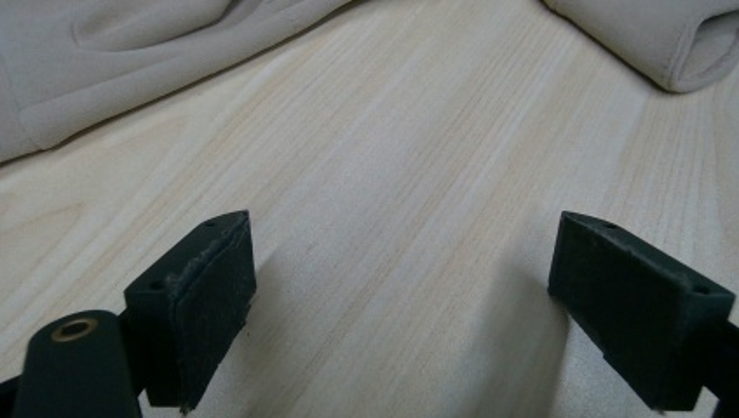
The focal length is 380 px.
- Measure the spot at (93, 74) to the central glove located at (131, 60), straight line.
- Just about 0.6 inches.
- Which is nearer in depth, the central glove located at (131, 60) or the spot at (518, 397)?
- The closer one is the spot at (518, 397).
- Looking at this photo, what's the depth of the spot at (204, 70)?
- Its depth is about 5.6 inches.
